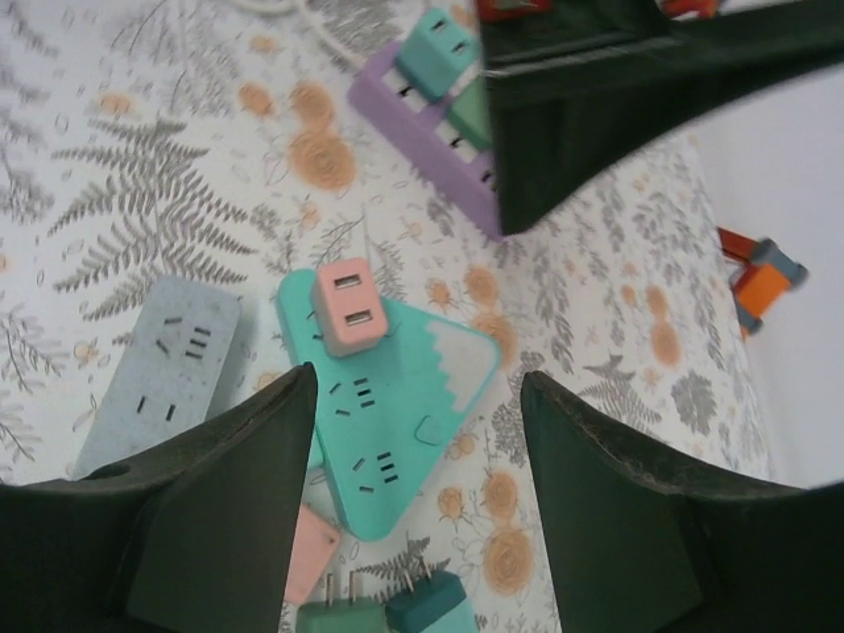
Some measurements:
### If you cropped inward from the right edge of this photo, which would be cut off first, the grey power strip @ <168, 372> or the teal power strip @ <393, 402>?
the teal power strip

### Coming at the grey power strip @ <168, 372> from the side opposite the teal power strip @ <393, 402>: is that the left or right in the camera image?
left

